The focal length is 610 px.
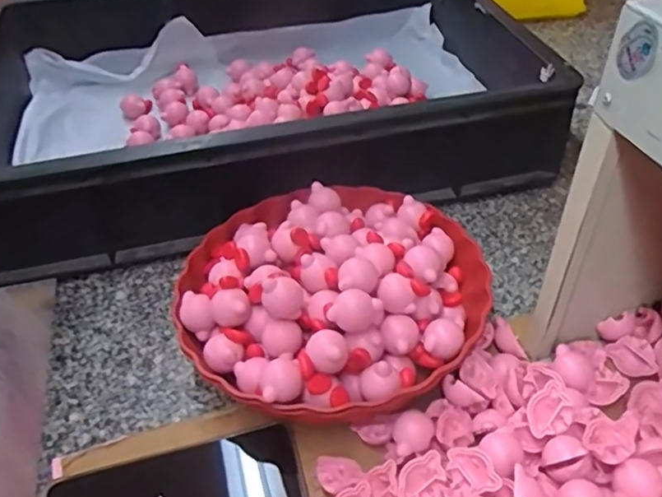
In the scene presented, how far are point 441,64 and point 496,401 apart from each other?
0.546 metres

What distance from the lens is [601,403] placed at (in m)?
0.420

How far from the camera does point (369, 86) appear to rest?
75.0cm

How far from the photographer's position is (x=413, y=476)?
38.9cm

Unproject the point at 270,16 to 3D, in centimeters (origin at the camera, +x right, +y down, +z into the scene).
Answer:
(-8.3, -32.0, 84.3)

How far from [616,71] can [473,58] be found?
465mm

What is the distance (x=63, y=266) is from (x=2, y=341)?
500 millimetres

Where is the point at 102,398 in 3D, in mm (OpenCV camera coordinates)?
(-174, 115, 475)

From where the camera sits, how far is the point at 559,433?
1.252 feet

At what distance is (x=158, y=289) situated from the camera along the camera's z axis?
1.833ft

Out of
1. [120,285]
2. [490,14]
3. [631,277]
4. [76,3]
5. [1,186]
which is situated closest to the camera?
[631,277]

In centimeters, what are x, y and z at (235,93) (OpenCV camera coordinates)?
(-11.7, -19.1, 75.5)

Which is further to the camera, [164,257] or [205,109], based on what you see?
[205,109]

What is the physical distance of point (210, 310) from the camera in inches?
17.83

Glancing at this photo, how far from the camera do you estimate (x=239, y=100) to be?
2.414 feet

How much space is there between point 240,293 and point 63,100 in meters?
0.500

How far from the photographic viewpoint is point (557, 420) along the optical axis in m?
0.384

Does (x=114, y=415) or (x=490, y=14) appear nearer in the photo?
(x=114, y=415)

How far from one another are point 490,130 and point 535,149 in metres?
0.065

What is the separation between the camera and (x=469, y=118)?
545 millimetres

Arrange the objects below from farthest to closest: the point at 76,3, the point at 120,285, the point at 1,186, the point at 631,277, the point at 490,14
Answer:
1. the point at 76,3
2. the point at 490,14
3. the point at 120,285
4. the point at 1,186
5. the point at 631,277

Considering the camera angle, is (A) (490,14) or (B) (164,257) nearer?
(B) (164,257)

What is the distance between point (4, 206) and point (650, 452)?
0.499m
